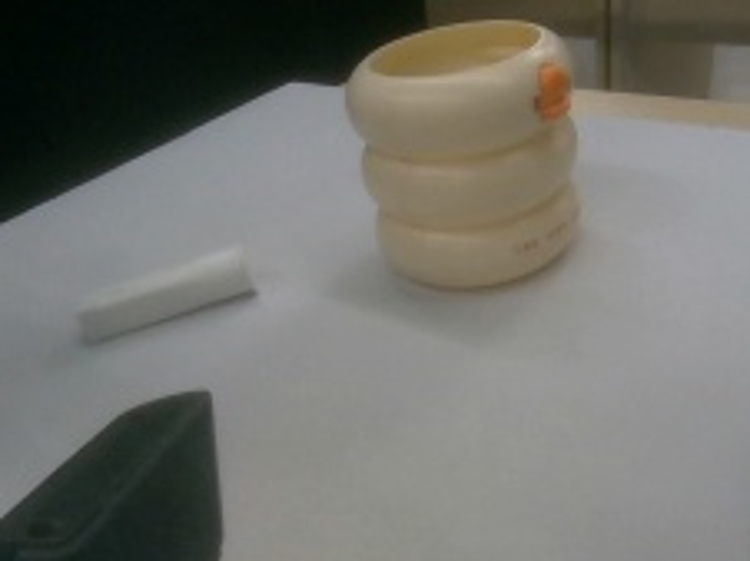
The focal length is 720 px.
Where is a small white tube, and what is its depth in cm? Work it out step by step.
Position in the image: (184, 290)
Endpoints: (80, 321), (248, 267)
Apparent size = √((248 - 80)² + (321 - 267)²) = 176 px
Actual size ≈ 8.8 cm
Depth = focal length × actual size / apparent size = 720 × 8.8 / 176 = 36.0 cm
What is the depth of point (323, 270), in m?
0.391
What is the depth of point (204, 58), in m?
0.651
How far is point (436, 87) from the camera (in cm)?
29.1
